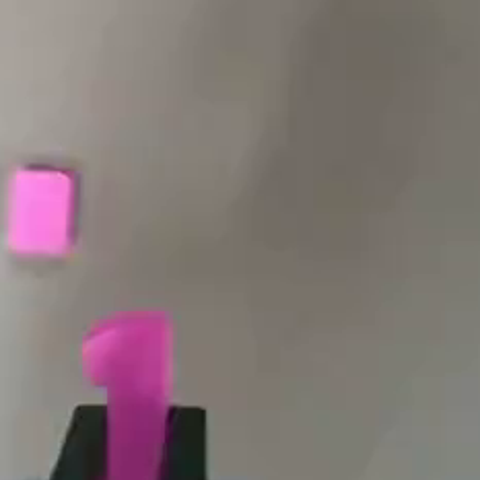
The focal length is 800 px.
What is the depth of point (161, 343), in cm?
15.4
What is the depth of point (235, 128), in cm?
33.6
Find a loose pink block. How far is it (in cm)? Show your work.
Pixel: (40, 211)
Opposite edges: (41, 165), (41, 258)
Size in pixels = 258 - 165 = 93 px
Actual size ~ 3.7 cm
Depth = focal length * actual size / size in pixels = 800 * 3.7 / 93 = 31.8 cm
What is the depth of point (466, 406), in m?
0.355
